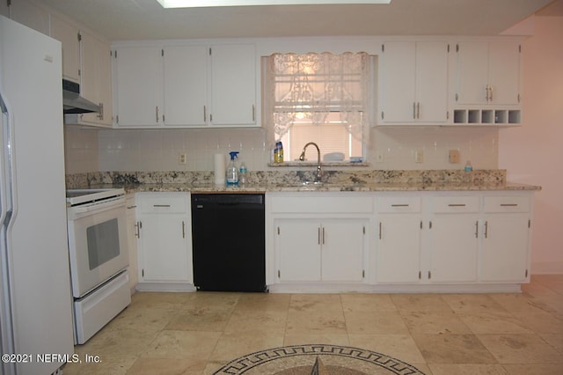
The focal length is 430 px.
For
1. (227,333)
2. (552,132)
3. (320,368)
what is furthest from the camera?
(552,132)

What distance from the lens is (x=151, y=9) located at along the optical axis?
9.86 ft

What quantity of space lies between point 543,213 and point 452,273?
135 cm

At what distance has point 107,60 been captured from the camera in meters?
3.79

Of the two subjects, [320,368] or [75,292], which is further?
[75,292]

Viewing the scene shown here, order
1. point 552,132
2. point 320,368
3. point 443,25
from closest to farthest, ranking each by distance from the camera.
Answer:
point 320,368 → point 443,25 → point 552,132

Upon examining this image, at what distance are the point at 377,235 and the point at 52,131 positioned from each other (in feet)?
8.15

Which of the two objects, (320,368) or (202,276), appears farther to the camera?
(202,276)

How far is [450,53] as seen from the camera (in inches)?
146

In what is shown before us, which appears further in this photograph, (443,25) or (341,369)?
(443,25)

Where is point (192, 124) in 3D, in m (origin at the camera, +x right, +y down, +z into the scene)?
(-0.80, -0.56, 3.86)

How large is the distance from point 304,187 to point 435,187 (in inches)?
41.9

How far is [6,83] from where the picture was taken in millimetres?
1891

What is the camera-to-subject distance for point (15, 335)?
1943 millimetres

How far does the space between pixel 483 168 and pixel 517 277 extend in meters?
1.07

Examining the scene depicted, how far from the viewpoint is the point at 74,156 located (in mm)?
3836

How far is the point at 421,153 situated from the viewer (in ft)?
13.4

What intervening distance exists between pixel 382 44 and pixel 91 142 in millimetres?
2836

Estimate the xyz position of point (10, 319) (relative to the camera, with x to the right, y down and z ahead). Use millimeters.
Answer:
(-1208, 587, 1923)

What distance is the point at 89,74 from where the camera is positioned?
3479 mm

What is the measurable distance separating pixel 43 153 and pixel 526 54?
4122 mm

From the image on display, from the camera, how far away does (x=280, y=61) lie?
4062 mm

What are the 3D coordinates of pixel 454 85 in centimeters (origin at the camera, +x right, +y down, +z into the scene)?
(151, -88, 375)
